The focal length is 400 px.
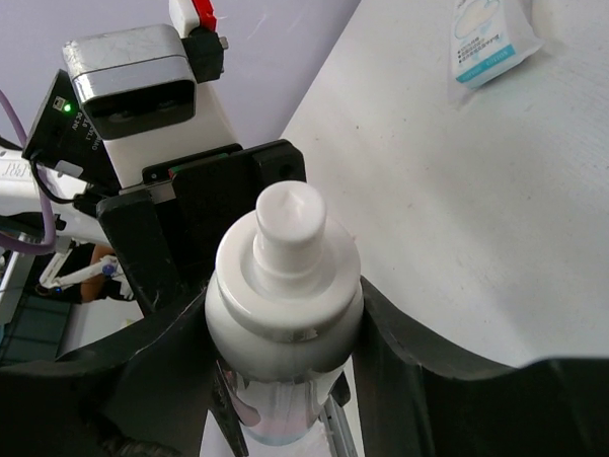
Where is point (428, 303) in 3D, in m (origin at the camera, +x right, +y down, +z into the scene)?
(0.122, 0.074, 0.390)

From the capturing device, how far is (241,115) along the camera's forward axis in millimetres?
846

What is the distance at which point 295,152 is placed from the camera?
0.606 feet

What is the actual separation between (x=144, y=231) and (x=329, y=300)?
0.101 metres

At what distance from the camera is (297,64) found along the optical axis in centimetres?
80.4

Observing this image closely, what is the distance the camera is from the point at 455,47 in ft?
1.336

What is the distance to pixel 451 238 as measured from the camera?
1.280ft

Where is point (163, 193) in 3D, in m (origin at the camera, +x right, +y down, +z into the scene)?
(-0.065, -0.016, 0.183)

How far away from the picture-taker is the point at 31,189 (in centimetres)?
35.8

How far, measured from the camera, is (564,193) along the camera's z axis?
1.015 feet

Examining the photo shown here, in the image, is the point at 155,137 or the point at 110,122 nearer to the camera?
the point at 110,122

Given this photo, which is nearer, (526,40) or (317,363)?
(317,363)

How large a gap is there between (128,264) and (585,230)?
306 millimetres

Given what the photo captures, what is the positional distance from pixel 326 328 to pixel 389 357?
0.103 feet

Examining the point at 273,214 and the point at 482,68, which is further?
the point at 482,68

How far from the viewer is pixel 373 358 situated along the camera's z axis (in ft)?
0.302

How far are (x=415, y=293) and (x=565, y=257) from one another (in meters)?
0.146

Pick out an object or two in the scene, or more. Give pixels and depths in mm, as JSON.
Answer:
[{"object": "white nozzle cap", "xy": [290, 225], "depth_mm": 88}, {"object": "packets", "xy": [487, 32], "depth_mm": 373}]
